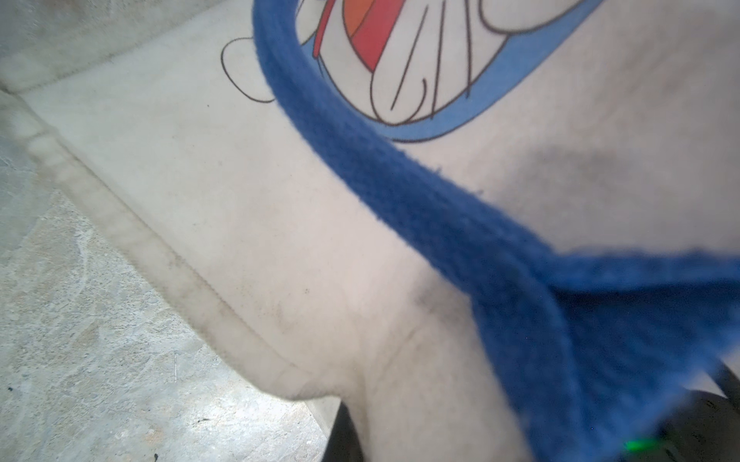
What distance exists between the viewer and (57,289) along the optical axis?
202mm

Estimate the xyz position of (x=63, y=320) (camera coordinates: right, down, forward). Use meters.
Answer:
(-0.237, 0.062, 0.203)

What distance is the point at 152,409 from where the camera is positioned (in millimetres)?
225

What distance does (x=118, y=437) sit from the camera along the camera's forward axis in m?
0.215

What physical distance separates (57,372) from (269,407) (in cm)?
16.9

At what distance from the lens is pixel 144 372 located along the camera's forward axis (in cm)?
22.4

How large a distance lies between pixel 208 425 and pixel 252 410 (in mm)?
38

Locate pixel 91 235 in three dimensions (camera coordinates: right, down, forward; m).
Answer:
(-0.222, -0.001, 0.210)

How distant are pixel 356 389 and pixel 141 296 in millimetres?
199

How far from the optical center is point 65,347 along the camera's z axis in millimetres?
203

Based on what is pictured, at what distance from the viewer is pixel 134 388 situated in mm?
221

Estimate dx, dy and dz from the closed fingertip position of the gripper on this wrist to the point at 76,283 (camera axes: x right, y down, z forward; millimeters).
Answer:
(-230, -15, 111)

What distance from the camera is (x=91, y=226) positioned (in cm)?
21.0

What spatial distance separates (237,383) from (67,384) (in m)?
0.124

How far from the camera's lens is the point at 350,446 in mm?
65

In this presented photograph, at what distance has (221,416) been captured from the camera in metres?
0.245

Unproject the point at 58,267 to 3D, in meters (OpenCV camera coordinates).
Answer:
(-0.239, 0.023, 0.202)

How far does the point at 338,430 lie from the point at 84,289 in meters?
0.259

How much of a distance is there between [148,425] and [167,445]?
0.025m
